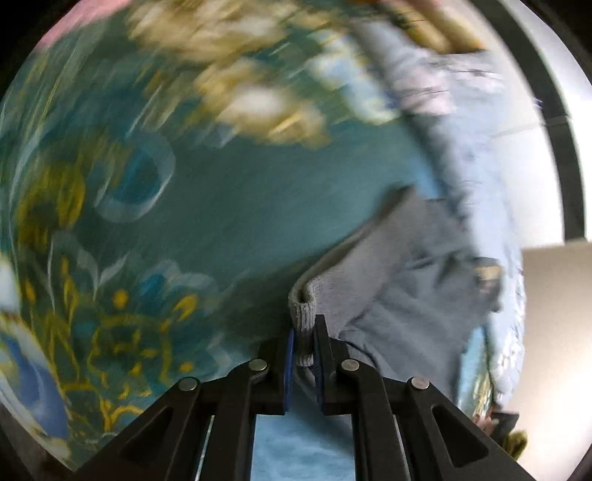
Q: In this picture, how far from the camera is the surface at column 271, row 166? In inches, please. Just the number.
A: 6.6
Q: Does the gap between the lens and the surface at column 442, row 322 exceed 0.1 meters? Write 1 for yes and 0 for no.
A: 1
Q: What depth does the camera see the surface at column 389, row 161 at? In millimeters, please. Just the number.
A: 262
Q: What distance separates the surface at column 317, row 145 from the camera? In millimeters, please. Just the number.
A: 197
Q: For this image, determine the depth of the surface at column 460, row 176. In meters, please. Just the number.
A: 0.309
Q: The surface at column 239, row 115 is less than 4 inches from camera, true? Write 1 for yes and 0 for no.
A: 0
